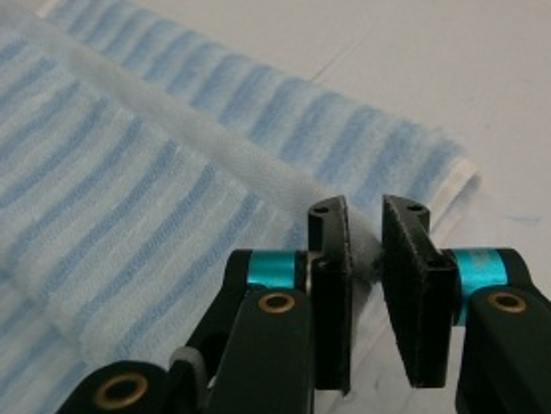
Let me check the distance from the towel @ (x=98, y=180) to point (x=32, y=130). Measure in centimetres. Somewhere around 4.8 cm.
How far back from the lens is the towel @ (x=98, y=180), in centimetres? I'd estimate 18.2 cm.
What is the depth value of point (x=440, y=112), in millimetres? Roughly 189 mm.
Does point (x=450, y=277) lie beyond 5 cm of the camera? yep
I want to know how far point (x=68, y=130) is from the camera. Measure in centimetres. Point (x=68, y=130) sits about 20.0 cm away.
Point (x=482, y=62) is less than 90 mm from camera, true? nope
